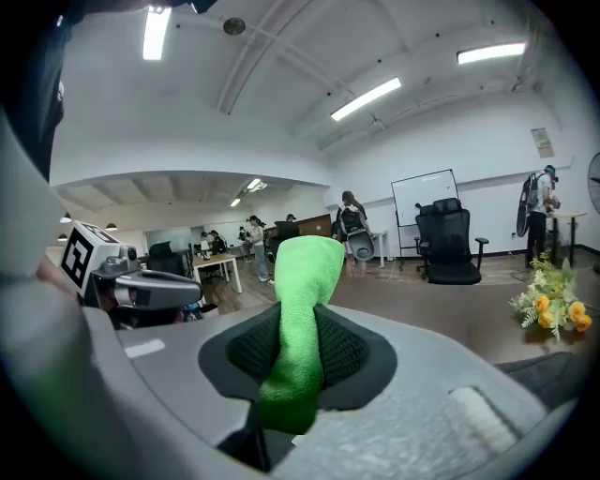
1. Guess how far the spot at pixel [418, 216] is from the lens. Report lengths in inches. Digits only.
80.6
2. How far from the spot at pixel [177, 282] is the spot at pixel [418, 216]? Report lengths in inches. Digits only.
115.6
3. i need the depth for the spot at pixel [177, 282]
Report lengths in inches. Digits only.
5.3
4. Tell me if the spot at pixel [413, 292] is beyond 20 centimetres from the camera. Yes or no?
yes
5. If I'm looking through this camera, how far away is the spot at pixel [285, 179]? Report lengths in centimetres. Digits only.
271.5
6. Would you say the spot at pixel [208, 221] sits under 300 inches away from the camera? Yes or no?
yes
